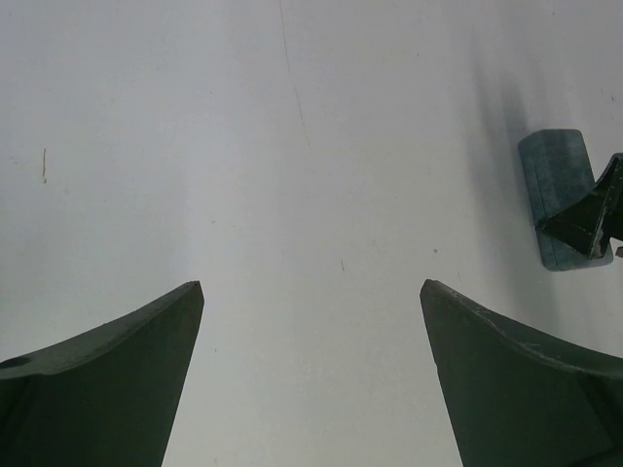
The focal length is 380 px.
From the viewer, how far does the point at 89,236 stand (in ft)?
0.863

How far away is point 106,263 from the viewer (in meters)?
0.264

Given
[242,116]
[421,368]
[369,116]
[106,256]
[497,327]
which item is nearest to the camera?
[497,327]

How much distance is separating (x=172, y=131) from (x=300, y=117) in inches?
4.40

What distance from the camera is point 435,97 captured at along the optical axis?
40.9 centimetres

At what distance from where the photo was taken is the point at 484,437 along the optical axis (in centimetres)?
9.6

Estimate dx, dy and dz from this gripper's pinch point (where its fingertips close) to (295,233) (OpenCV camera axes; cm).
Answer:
(-1.5, -2.0, 17.3)

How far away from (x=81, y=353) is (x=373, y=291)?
282 mm

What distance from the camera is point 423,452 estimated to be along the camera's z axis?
33.2 cm

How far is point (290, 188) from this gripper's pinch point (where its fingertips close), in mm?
189

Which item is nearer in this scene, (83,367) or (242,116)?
(83,367)

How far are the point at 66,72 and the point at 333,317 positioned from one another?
0.909 feet

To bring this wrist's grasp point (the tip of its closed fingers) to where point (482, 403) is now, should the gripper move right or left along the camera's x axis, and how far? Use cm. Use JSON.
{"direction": "right", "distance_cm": 4.5}

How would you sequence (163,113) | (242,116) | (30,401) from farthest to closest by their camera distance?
(242,116) → (163,113) → (30,401)

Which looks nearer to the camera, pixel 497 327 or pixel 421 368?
pixel 497 327

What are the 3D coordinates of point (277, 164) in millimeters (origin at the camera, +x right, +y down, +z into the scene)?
(-32, -62, 327)

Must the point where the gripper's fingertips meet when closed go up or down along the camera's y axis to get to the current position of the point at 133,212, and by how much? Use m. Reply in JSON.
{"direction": "up", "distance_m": 0.035}

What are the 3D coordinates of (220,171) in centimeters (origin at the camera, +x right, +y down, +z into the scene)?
(-7.6, -5.2, 30.7)

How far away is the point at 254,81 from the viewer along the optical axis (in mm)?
332

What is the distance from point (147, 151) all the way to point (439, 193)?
27.5 cm

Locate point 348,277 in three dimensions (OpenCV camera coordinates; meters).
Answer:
(0.029, 0.036, 0.334)

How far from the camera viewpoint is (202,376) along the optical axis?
276mm

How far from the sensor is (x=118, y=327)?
0.318ft

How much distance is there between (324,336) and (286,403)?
0.060 meters

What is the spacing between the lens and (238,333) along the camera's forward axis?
0.955 feet

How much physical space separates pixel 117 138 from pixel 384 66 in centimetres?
26.5
